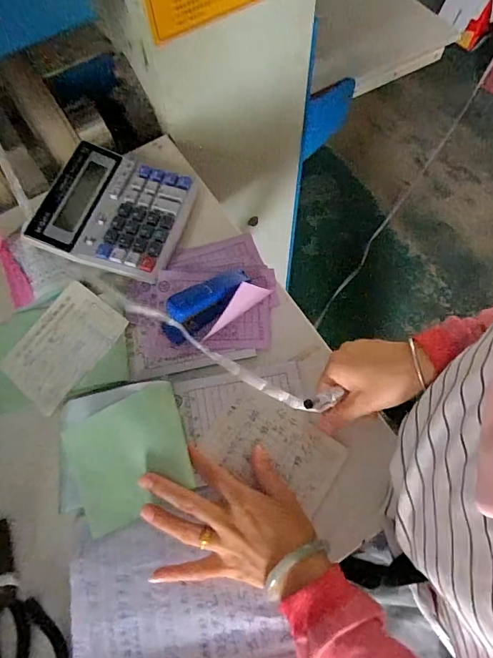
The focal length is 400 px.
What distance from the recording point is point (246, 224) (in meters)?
0.838

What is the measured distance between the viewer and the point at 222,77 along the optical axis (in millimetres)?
553

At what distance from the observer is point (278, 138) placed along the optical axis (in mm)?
715

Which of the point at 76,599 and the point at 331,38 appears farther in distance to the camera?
the point at 331,38

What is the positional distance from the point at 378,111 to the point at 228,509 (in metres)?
1.842

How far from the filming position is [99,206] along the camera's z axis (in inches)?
19.31

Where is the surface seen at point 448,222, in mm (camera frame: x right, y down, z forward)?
(788, -417, 1559)

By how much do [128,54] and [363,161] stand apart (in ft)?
4.141

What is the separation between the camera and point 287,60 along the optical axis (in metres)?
0.593

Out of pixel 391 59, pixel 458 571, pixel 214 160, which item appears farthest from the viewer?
pixel 391 59

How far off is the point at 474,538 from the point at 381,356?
167 mm

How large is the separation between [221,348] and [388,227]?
4.270 ft

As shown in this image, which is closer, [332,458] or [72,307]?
[332,458]

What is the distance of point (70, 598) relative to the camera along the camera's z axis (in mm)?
353

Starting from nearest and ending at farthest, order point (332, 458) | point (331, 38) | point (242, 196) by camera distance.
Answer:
point (332, 458) < point (242, 196) < point (331, 38)

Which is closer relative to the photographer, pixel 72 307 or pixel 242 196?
pixel 72 307

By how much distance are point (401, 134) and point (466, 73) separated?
522 millimetres

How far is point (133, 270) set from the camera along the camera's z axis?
460mm

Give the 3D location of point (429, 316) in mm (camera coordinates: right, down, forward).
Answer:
(647, -44, 1409)

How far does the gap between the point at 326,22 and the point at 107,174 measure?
676 mm

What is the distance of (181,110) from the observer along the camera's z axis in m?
0.543

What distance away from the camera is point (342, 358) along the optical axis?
1.200ft

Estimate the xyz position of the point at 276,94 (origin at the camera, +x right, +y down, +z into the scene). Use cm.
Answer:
(4.8, -37.6, 64.1)
